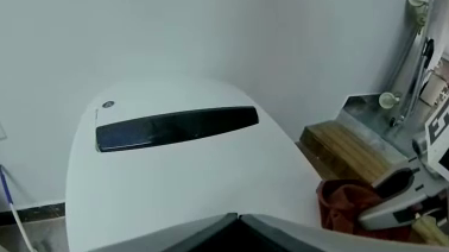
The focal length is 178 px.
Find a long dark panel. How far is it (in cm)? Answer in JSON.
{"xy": [174, 127], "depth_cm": 27.9}
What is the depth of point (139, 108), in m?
0.28
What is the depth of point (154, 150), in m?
0.25
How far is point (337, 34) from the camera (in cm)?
67.5
